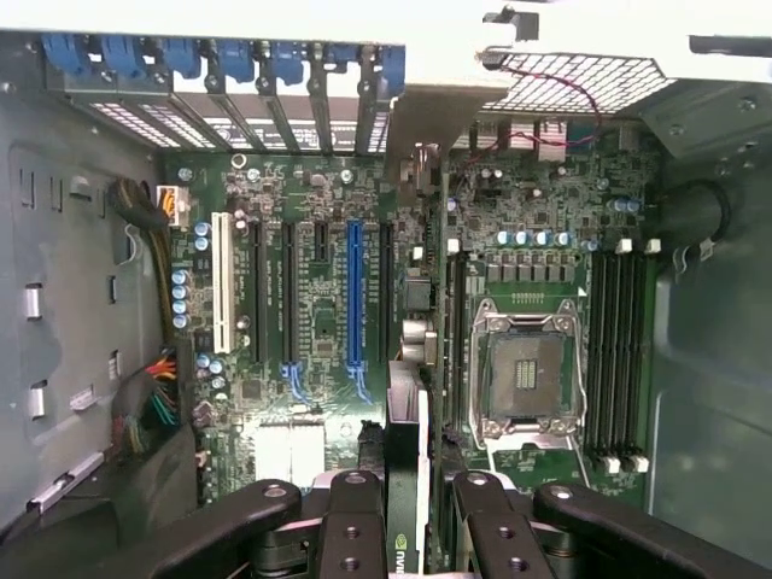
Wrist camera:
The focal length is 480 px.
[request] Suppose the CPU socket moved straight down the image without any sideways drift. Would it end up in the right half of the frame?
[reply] yes
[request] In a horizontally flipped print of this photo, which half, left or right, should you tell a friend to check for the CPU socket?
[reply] left
